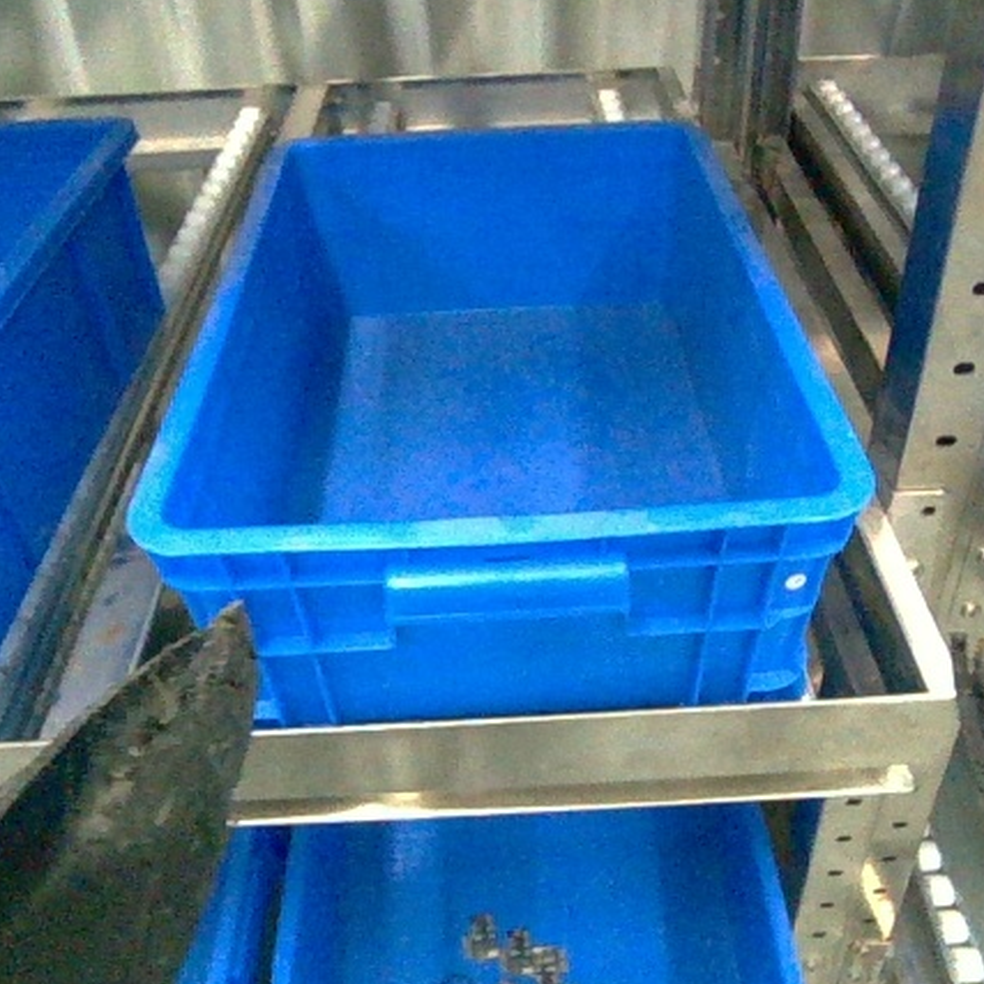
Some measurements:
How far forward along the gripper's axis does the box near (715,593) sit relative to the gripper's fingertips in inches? approx. 9.9 inches
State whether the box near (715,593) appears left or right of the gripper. right
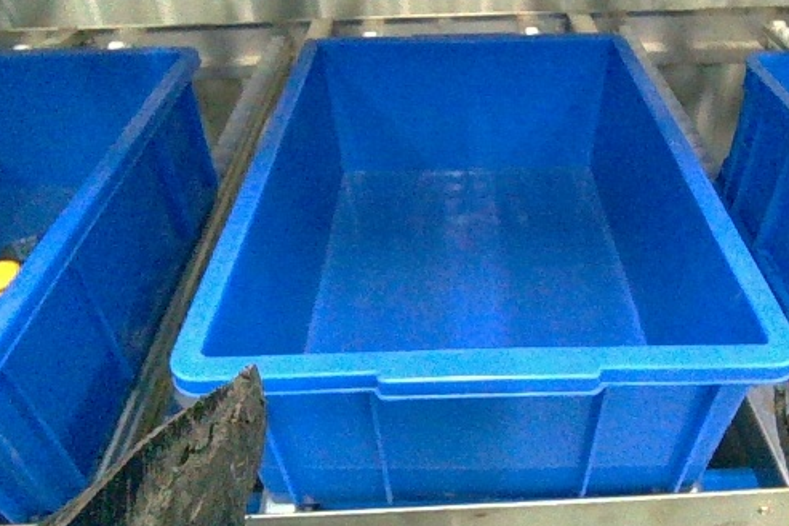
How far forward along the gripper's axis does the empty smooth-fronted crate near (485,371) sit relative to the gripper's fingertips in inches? approx. 7.4 inches
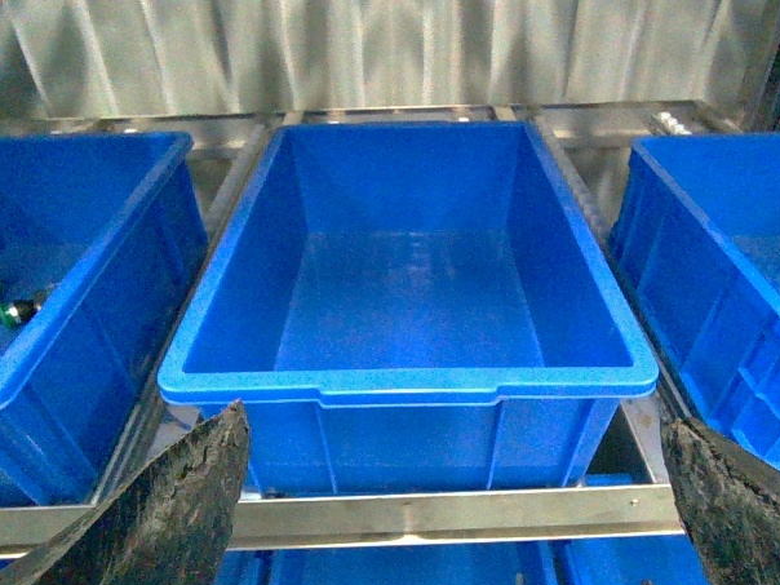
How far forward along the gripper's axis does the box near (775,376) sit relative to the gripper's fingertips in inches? approx. 10.0 inches
